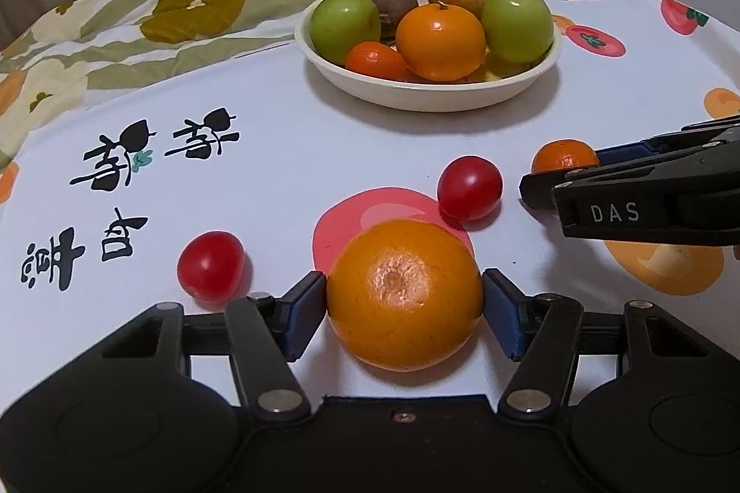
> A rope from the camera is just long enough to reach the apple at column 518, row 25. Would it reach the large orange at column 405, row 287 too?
Yes
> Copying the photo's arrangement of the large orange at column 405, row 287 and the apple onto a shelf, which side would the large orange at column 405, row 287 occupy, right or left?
Left
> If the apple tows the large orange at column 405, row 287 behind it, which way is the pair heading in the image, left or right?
Right
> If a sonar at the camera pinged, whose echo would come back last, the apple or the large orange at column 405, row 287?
The apple
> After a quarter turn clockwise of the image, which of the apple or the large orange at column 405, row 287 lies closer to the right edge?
The apple
